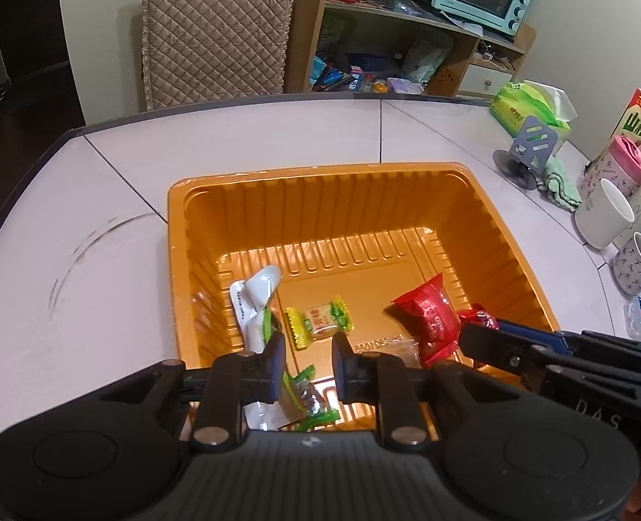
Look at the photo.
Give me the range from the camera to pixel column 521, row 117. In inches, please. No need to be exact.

19 inches.

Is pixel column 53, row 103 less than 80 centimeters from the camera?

No.

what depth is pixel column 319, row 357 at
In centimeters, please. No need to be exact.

25 centimeters.

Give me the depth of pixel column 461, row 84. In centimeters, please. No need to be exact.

103 centimeters.

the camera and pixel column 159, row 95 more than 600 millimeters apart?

Yes.

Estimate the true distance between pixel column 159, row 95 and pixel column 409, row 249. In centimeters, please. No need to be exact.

91 centimeters.

